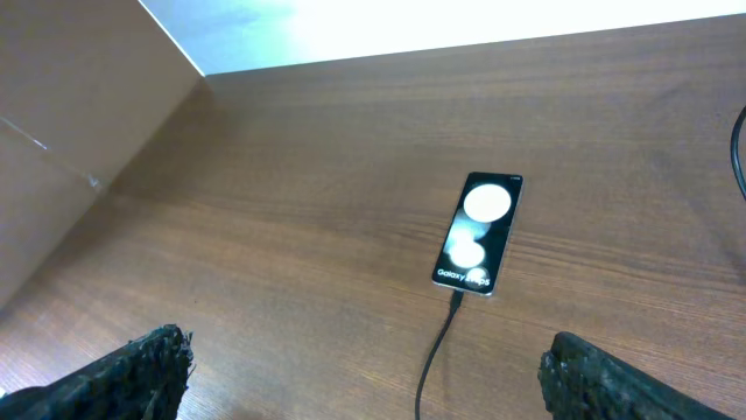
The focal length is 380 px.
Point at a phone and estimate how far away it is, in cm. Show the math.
Pixel: (474, 244)
Opposite edges: (453, 222), (508, 238)
Size in the image = √((508 - 453)² + (238 - 222)²) = 57 px
Real size ≈ 6.8 cm
Depth = focal length · real size / size in the image = 380 · 6.8 / 57 = 45.3 cm
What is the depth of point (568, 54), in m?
0.584
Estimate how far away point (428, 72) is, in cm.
68.9
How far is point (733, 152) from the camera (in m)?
0.394
